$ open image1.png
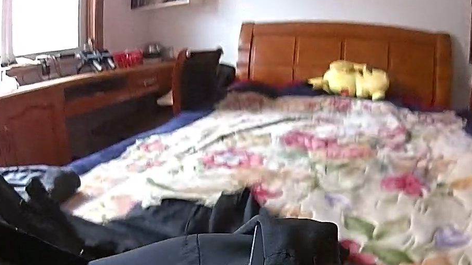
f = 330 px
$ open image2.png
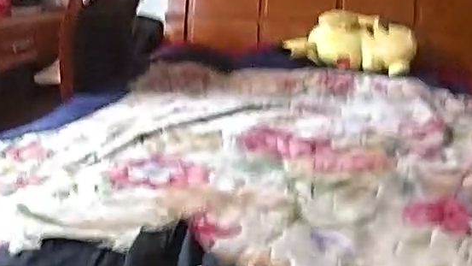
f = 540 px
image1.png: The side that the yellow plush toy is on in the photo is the right.
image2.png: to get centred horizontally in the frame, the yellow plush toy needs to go left.
